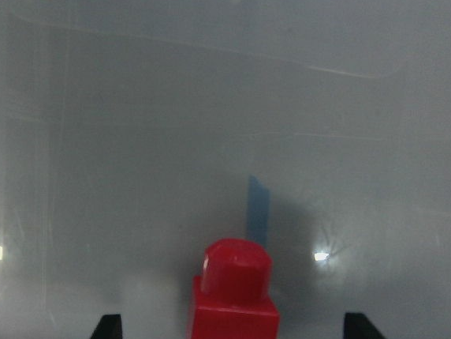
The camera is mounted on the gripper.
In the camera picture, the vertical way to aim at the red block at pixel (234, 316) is up.
